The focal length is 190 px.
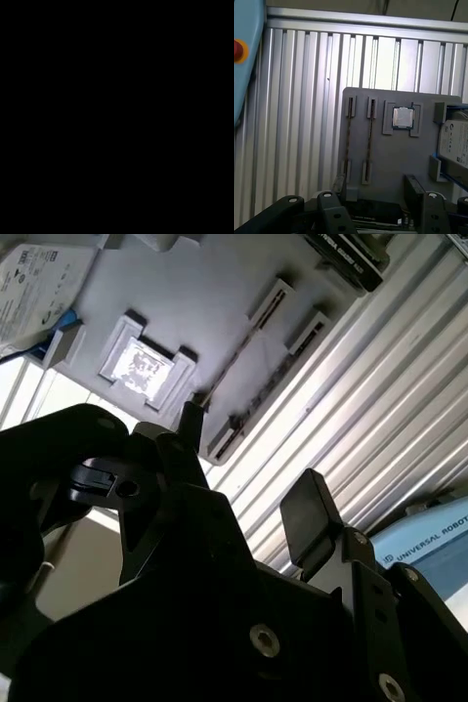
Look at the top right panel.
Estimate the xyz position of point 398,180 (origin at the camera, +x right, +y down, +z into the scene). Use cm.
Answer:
(8.4, 11.0, 33.1)

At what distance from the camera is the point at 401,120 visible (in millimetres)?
316

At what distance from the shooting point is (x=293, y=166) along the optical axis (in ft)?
1.132

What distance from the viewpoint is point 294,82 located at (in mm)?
339

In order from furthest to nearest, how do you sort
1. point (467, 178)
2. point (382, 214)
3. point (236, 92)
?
point (236, 92) → point (382, 214) → point (467, 178)

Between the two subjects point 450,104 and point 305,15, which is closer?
point 450,104

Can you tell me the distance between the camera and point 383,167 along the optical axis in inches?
13.05

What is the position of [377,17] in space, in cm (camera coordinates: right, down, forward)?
(4.6, -17.0, 32.6)

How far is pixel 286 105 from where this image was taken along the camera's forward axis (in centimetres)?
34.1

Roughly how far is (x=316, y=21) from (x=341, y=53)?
70 millimetres

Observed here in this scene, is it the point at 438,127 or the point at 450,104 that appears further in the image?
the point at 438,127

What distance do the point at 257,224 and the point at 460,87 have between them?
0.350 metres

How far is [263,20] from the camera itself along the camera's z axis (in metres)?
0.299

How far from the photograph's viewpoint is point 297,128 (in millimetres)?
342

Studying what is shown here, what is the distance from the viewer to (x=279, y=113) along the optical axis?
344 millimetres

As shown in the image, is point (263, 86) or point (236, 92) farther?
point (263, 86)

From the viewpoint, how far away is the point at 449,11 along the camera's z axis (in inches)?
12.99

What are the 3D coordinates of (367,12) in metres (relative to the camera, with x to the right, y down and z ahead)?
(0.029, -0.182, 0.333)

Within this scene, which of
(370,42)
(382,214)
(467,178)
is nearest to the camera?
(467,178)

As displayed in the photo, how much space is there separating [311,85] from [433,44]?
0.223 metres

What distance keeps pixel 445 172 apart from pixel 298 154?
0.246 meters

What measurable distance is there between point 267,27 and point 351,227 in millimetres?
358

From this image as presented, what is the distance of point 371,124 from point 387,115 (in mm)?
31
